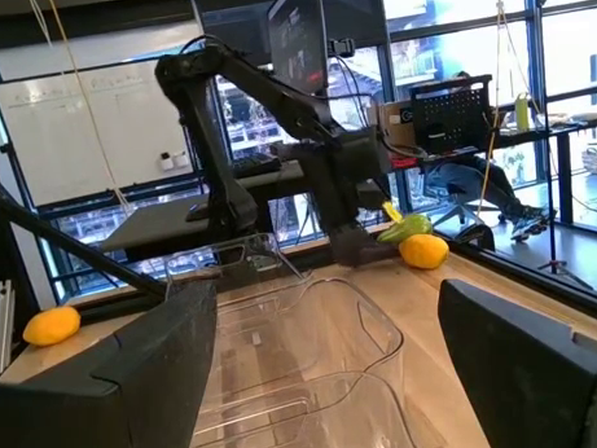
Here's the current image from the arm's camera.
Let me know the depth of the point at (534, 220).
297 centimeters
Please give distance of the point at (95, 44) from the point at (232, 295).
309 centimeters
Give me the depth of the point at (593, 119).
294 centimeters
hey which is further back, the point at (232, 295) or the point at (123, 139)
the point at (123, 139)
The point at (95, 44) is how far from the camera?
307 centimeters
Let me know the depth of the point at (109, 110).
294 centimeters
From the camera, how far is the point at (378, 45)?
331 centimeters
